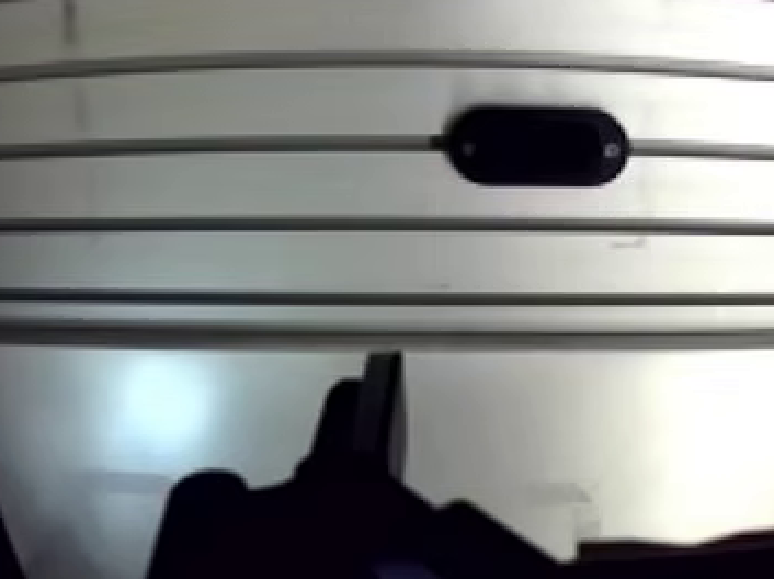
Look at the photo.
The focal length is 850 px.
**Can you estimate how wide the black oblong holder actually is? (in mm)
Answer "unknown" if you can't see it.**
About 45 mm.

